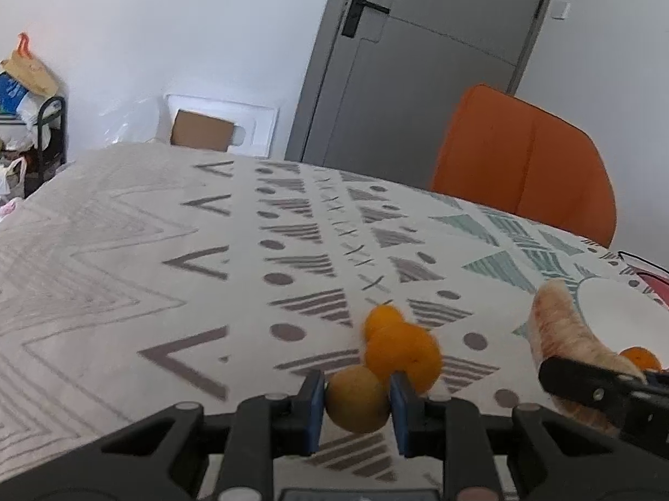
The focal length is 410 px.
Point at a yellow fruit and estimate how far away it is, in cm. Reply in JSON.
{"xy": [356, 400], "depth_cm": 12.9}
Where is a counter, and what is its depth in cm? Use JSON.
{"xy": [90, 258], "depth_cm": 21.0}
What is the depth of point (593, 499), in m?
0.05
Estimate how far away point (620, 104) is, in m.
1.01
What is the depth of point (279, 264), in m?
0.26
